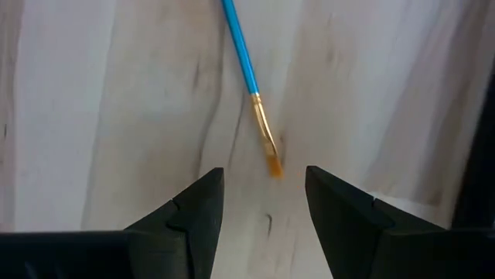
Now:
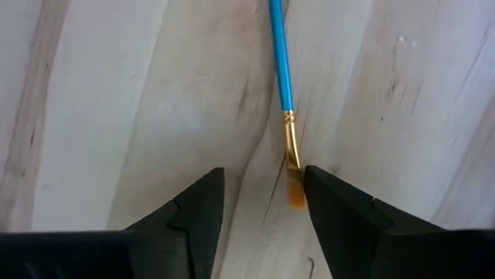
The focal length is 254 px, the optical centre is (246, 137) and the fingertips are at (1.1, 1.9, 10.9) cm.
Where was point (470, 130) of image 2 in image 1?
[396, 90]
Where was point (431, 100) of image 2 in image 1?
[362, 67]
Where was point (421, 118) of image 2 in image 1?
[355, 83]
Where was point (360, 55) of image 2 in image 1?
[298, 31]
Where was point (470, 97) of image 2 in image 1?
[394, 62]
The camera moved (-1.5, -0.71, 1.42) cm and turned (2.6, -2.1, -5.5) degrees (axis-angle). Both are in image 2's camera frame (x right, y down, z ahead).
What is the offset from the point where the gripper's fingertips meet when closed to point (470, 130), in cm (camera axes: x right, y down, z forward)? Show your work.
Match in image 1: (396, 90)
Lens distortion: small
Without the rotation = (396, 90) rotated by (-2.6, 2.1, 5.5) degrees = (411, 116)
Disparity in x = 411 − 470 = -59 px
Pixels from centre = 411 − 246 = 165 px
Depth = (focal length × move right − pixels from centre × move ahead) / disparity = (254 × (-1.5) − 165 × 1.42) / (-59) = (-381 − 234.3) / (-59) = -615.3 / (-59) = 10.4 cm
Right of the camera = (x − centre x) × depth / focal length = (470 − 246) × 10.4 / 254 = 9.2 cm
Down from the camera = (y − centre y) × depth / focal length = (130 − 137) × 10.4 / 254 = -0.3 cm
Offset = (right, down, depth) − fingertips = (9.2, -0.3, 10.4) − (1.1, 1.9, 10.9) = (8.1, -2.2, -0.5) cm
Between the fingers? no
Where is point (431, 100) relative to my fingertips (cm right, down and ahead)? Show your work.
Match in image 1: (362, 67)
Lens distortion: small
Without the rotation = (362, 67) rotated by (-2.6, 2.1, 5.5) degrees = (378, 90)
Disparity in x = 378 − 431 = -53 px
Pixels from centre = 378 − 246 = 132 px
Depth = (focal length × move right − pixels from centre × move ahead) / disparity = (254 × (-1.5) − 132 × 1.42) / (-53) = (-381 − 187.44) / (-53) = -568.44 / (-53) = 10.7 cm
Right of the camera = (x − centre x) × depth / focal length = (431 − 246) × 10.7 / 254 = 7.8 cm
Down from the camera = (y − centre y) × depth / focal length = (100 − 137) × 10.7 / 254 = -1.6 cm
Offset = (right, down, depth) − fingertips = (7.8, -1.6, 10.7) − (1.1, 1.9, 10.9) = (6.7, -3.5, -0.2) cm
Between the fingers? no
